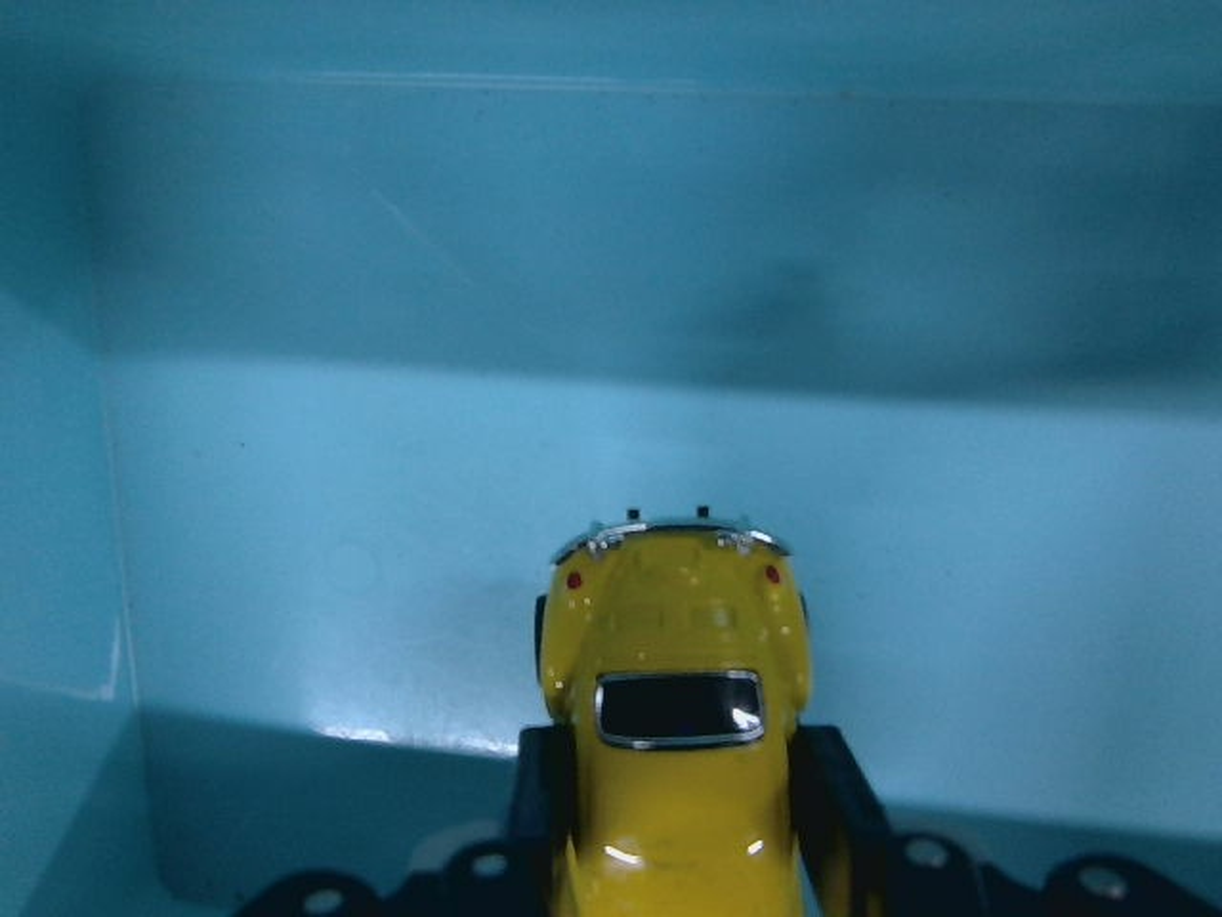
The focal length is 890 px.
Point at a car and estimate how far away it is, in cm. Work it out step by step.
Location: (673, 648)
Opposite edges: (548, 712), (800, 712)
Apparent size = 800 - 548 = 252 px
Physical size ≈ 4.2 cm
Depth = focal length × physical size / apparent size = 890 × 4.2 / 252 = 14.8 cm
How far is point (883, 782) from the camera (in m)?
0.212
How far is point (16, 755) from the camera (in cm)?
20.0
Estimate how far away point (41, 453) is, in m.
0.199
